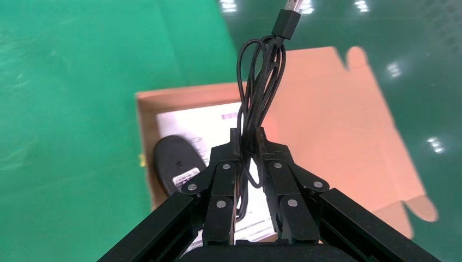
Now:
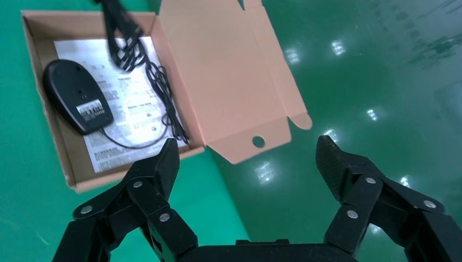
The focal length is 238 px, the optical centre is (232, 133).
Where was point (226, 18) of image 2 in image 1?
[331, 83]
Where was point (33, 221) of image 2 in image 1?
out of view
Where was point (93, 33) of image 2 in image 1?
[194, 102]
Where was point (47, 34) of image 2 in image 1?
[152, 109]
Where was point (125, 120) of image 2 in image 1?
hidden
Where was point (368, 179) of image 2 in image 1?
on the gripper
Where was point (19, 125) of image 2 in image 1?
[122, 211]
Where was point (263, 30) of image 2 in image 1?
[369, 93]
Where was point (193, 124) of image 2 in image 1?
hidden
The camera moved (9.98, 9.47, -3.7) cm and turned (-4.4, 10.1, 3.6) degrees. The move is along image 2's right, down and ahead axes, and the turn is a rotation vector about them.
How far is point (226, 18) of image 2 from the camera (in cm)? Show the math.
Same point in image 1: (331, 83)
Lens distortion: small
Without the rotation = (331, 83) rotated by (4.4, -10.1, -3.6) degrees = (282, 62)
Disparity in x = 282 - 226 = 56 px
Pixels from centre = 282 - 232 = 50 px
Depth = (focal length × move right - pixels from centre × move ahead) / disparity = (238 × 9.98 - 50 × (-3.7)) / 56 = (2375.24 - (-185)) / 56 = 2560.24 / 56 = 45.7 cm
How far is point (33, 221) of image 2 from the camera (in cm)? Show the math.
Same point in image 1: out of view, so can't triangulate
Estimated depth ≈ 28.9 cm
